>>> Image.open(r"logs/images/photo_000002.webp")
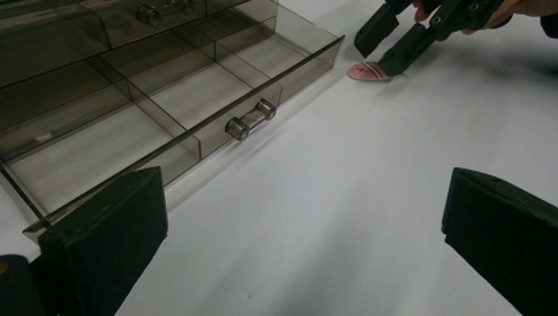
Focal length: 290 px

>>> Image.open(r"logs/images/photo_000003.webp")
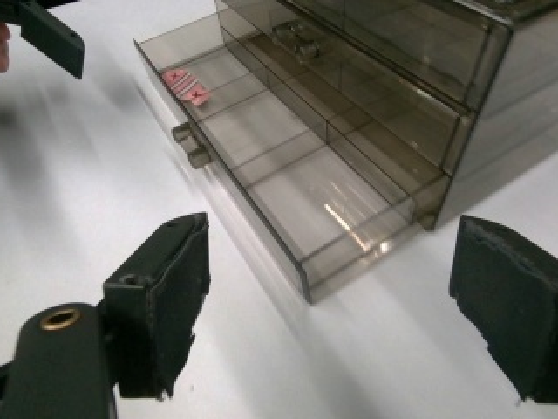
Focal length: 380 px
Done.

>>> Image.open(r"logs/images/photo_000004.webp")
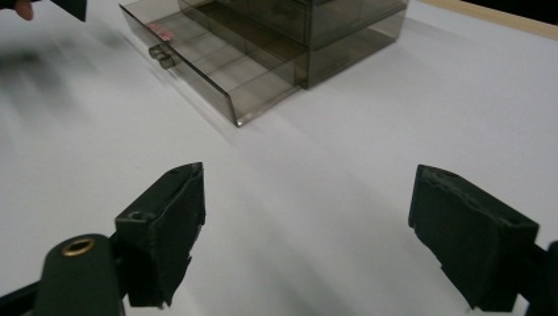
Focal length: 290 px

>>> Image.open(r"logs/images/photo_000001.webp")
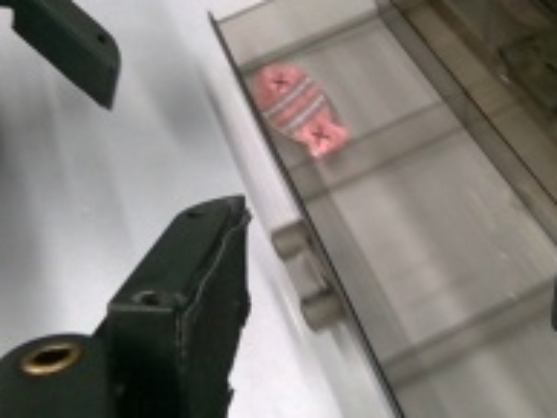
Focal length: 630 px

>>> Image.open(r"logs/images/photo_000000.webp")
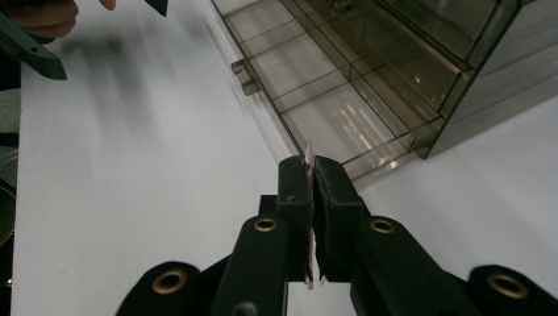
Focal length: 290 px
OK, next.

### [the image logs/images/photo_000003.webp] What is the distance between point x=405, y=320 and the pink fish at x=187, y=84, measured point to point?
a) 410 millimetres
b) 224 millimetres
b)

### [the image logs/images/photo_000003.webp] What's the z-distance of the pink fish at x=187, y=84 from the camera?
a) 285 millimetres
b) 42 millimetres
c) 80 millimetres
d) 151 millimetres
a)

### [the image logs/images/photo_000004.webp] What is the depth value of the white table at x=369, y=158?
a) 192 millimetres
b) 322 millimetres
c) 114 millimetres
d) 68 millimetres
a)

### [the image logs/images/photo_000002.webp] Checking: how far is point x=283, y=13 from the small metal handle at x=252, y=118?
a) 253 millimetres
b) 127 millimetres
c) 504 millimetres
b)

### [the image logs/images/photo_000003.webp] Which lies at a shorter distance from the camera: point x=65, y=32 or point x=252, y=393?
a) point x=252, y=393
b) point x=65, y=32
a)

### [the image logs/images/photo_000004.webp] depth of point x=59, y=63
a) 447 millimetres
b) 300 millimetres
b)

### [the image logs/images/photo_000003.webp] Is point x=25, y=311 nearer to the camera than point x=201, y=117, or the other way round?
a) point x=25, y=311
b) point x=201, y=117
a)

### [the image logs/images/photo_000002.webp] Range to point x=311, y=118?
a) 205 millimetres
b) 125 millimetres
a)

